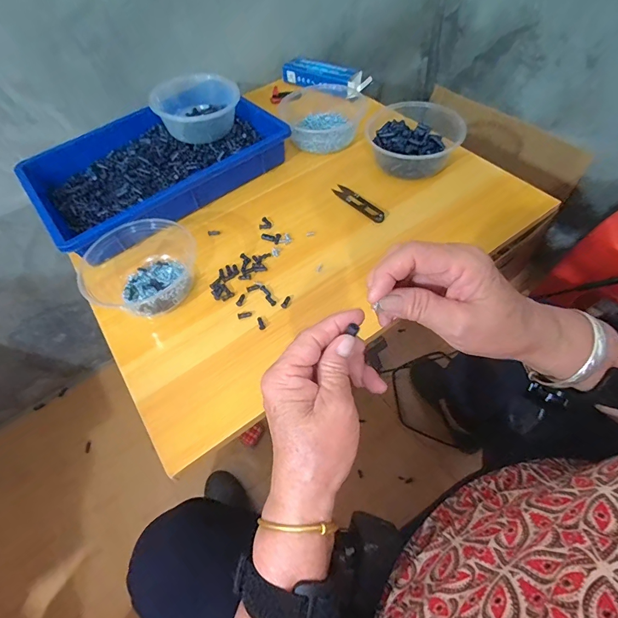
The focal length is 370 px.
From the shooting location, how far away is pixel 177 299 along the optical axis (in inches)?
18.29

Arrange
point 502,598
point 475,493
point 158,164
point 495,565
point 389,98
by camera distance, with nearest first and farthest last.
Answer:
point 502,598 → point 495,565 → point 475,493 → point 158,164 → point 389,98

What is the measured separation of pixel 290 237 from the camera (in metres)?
0.521

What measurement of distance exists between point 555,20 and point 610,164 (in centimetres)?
31.7

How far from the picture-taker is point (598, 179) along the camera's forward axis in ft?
2.810

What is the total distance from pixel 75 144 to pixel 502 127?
936mm

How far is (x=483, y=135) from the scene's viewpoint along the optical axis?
96.5 centimetres

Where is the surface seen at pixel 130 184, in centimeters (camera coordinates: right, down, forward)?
(-28.5, -19.9, 59.4)

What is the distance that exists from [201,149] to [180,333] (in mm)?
358

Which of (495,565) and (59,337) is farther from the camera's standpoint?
(59,337)

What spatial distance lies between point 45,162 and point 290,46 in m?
0.531

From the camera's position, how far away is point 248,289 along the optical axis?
0.472 meters

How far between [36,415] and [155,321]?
2.584 ft

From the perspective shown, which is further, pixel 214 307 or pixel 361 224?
pixel 361 224

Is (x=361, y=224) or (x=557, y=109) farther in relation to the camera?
(x=557, y=109)

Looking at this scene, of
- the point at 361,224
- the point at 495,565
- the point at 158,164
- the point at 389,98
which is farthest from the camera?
the point at 389,98

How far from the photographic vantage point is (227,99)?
662 mm

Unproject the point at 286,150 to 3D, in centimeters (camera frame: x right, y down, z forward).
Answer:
(-3.8, -26.5, 62.2)

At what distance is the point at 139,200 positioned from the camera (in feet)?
1.866

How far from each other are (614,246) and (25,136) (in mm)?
932

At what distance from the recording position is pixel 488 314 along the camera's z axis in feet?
0.724

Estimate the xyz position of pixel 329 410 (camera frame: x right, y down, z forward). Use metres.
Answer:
(0.012, 0.059, 0.217)

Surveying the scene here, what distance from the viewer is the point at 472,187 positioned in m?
0.584
